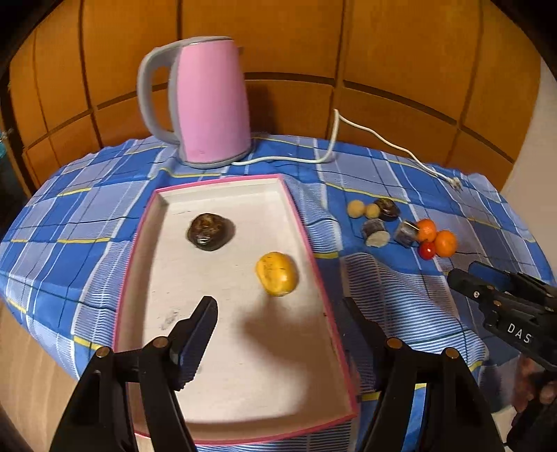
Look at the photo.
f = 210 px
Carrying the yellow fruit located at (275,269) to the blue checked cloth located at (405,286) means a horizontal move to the right in the frame.
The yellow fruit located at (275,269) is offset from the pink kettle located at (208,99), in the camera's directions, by 4 inches right, 10 inches down and 3 inches back.
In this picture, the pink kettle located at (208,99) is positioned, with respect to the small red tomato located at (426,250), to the left.
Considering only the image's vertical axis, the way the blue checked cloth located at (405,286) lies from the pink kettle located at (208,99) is down.
